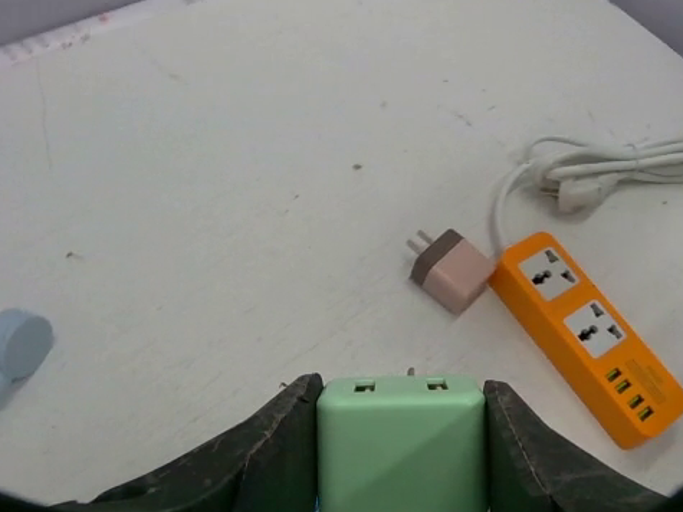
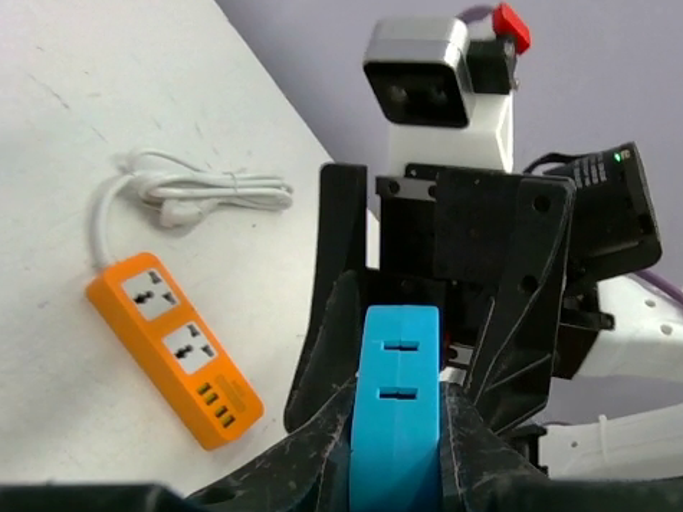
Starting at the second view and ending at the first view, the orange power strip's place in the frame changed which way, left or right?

right

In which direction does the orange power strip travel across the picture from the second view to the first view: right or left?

right

